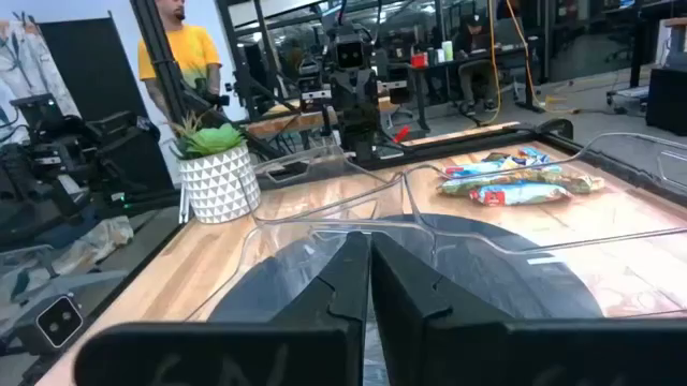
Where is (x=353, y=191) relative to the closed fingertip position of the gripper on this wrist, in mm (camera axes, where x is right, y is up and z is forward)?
(12, 20, 554)

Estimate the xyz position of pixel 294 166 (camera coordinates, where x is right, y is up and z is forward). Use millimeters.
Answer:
(-103, 56, 770)

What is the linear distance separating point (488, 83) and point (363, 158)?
450.7 cm

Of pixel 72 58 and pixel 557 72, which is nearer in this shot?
pixel 72 58

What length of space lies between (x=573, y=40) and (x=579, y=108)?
131.0 cm

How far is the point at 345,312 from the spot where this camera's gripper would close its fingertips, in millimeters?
50

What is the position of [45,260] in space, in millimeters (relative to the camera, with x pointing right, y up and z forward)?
(-1813, -416, 2118)

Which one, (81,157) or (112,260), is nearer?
(81,157)

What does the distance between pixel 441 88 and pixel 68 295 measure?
512.5 centimetres

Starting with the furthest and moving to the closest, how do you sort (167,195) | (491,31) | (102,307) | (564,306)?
(491,31) → (167,195) → (102,307) → (564,306)

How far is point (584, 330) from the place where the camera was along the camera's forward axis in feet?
0.116

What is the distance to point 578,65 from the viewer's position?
184.69 inches

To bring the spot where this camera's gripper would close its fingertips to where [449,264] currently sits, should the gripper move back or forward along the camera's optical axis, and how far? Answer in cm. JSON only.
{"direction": "forward", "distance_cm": 28.1}

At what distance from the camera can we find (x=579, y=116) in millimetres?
3705

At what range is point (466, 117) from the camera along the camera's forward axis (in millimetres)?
4750

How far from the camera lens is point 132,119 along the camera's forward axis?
3.079ft

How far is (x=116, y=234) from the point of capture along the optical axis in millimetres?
2819

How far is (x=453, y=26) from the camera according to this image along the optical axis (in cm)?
429.9

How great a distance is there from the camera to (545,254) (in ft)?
1.228

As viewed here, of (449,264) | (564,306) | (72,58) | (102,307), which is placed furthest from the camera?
(72,58)

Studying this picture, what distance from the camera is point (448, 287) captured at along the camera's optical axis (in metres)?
0.070

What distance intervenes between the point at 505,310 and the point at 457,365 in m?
0.301

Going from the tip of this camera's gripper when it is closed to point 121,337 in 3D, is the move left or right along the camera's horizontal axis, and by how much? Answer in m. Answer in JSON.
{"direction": "left", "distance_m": 0.032}

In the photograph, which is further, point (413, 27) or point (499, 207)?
point (413, 27)

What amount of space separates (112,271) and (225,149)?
6.890 ft

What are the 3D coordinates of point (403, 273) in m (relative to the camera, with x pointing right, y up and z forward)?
(0.014, -0.018, 0.077)

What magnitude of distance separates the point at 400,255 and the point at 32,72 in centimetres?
342.5
